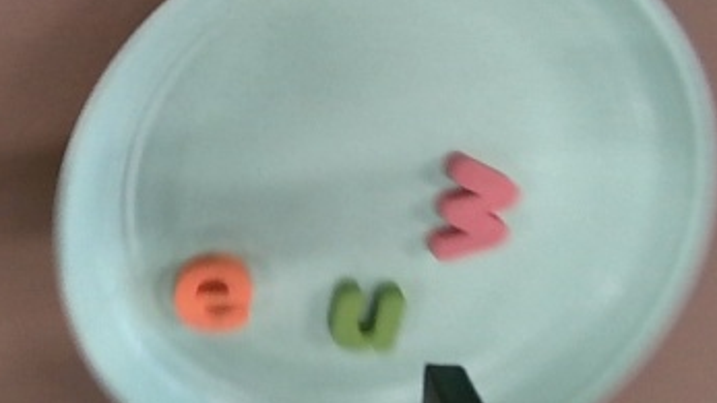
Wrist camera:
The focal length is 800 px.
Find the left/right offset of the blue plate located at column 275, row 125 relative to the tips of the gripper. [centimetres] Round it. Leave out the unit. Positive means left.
-2
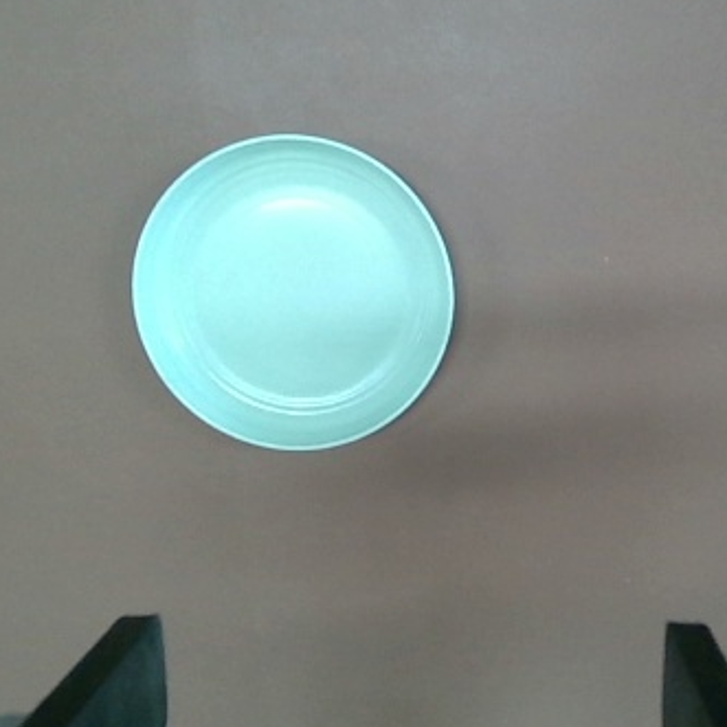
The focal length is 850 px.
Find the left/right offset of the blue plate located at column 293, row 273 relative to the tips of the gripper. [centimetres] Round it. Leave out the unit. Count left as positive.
10
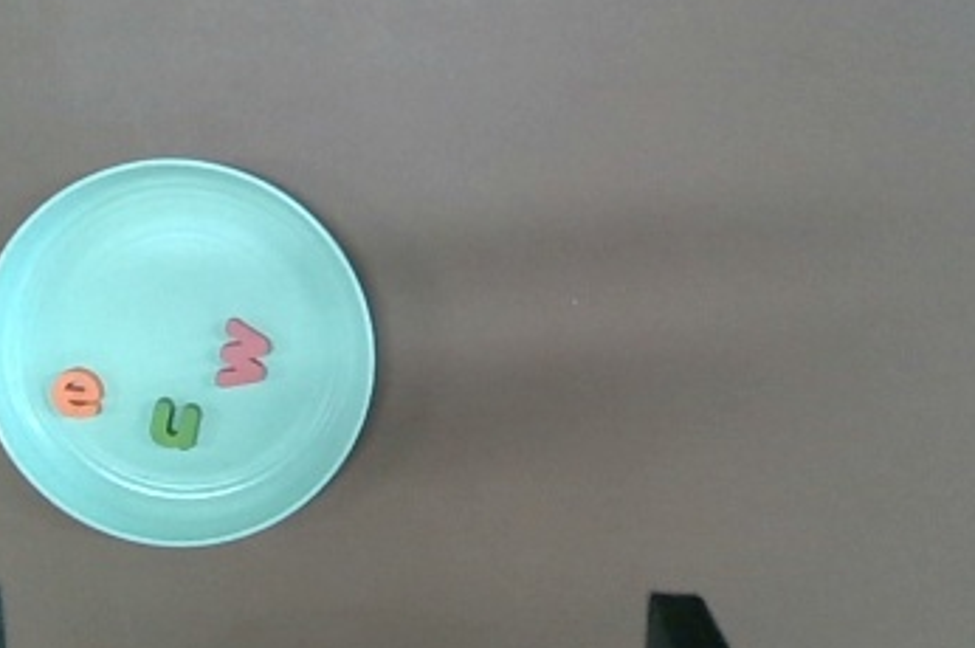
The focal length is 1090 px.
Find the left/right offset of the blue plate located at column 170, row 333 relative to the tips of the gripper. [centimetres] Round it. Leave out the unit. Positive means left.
11
